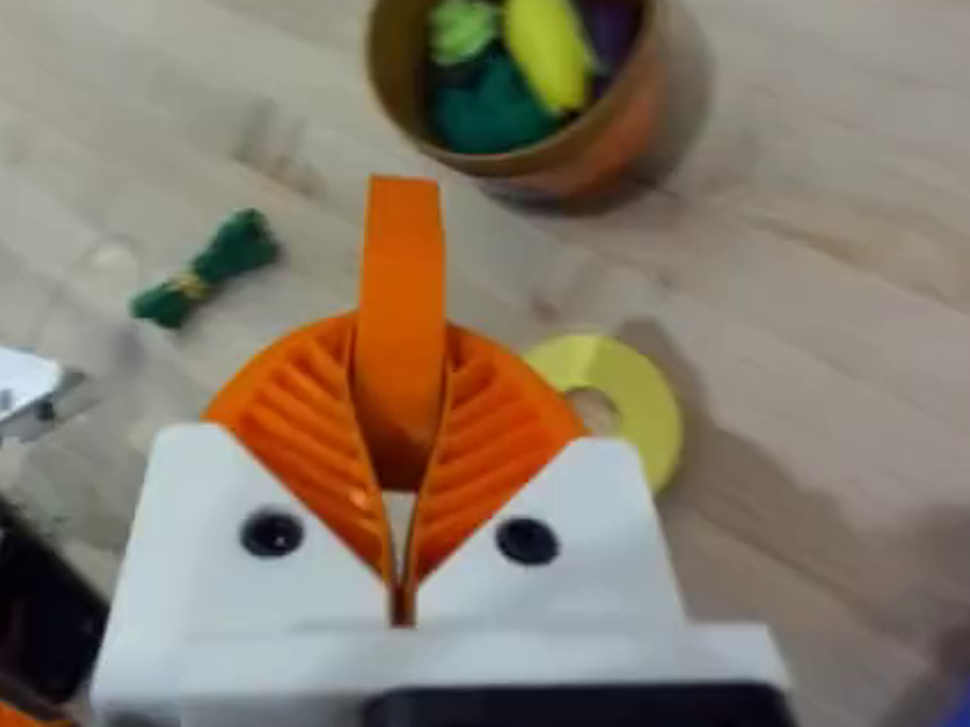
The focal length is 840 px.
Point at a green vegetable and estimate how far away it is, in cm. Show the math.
Position in the image: (207, 268)
Edges: (136, 317), (269, 228)
Size in pixels = √((269 − 136)² + (317 − 228)²) = 160 px
Real size ≈ 10.2 cm
Depth = focal length × real size ÷ size in pixels = 840 × 10.2 ÷ 160 = 53.5 cm
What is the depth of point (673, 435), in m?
0.398
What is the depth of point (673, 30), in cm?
46.0
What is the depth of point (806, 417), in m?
0.391
